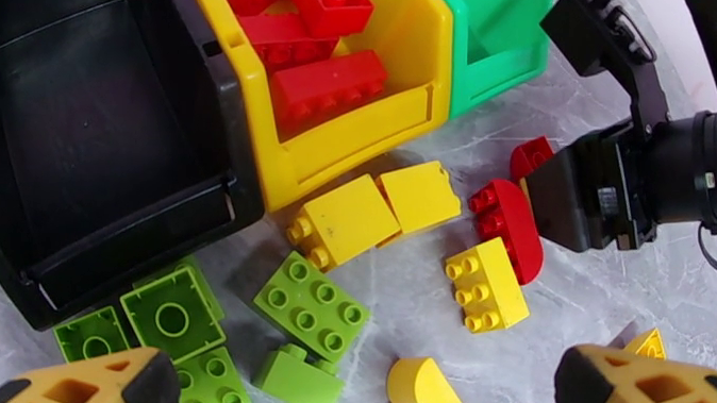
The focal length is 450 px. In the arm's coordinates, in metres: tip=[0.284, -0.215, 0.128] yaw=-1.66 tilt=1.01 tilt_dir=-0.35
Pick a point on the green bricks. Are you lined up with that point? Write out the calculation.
Green bricks: at (313, 305)
Spot straight below the gripper: (285, 370)
Gap right in the image ≈ 0.014 m
Gap up in the image ≈ 0.030 m
Image right, in the arm's axes = (cos(yaw), sin(yaw)) = (cos(-1.66), sin(-1.66)) = (-0.089, -0.996)
Image up, in the arm's axes = (-sin(yaw), cos(yaw)) = (0.996, -0.089)
Move = gap right · image right + gap up · image up = 0.014 · (-0.089, -0.996) + 0.030 · (0.996, -0.089) = (0.029, -0.017) m
New position = tip + move = (0.284, -0.215) + (0.029, -0.017) = (0.313, -0.232) m
Distance to move = √(0.029² + (-0.017)²) = 0.034 m
Lined up (within 0.02 m)? 0.034 ≥ 0.02, so no
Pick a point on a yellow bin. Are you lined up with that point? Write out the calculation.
Yellow bin: at (353, 135)
Spot straight below the gripper: (285, 370)
Gap right in the image ≈ 0.024 m
Gap up in the image ≈ 0.110 m
Image right, in the arm's axes = (cos(yaw), sin(yaw)) = (cos(-1.66), sin(-1.66)) = (-0.089, -0.996)
Image up, in the arm's axes = (-sin(yaw), cos(yaw)) = (0.996, -0.089)
Move = gap right · image right + gap up · image up = 0.024 · (-0.089, -0.996) + 0.110 · (0.996, -0.089) = (0.107, -0.034) m
New position = tip + move = (0.284, -0.215) + (0.107, -0.034) = (0.391, -0.249) m
Distance to move = √(0.107² + (-0.034)²) = 0.112 m
Lined up (within 0.02 m)? 0.112 ≥ 0.02, so no
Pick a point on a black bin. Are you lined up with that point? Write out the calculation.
Black bin: at (221, 100)
Spot straight below the gripper: (285, 370)
Gap right in the image ≈ -0.040 m
Gap up in the image ≈ 0.092 m
Image right, in the arm's axes = (cos(yaw), sin(yaw)) = (cos(-1.66), sin(-1.66)) = (-0.089, -0.996)
Image up, in the arm's axes = (-sin(yaw), cos(yaw)) = (0.996, -0.089)
Move = gap right · image right + gap up · image up = -0.040 · (-0.089, -0.996) + 0.092 · (0.996, -0.089) = (0.095, 0.032) m
New position = tip + move = (0.284, -0.215) + (0.095, 0.032) = (0.379, -0.183) m
Distance to move = √(0.095² + 0.032²) = 0.100 m
Lined up (within 0.02 m)? 0.100 ≥ 0.02, so no
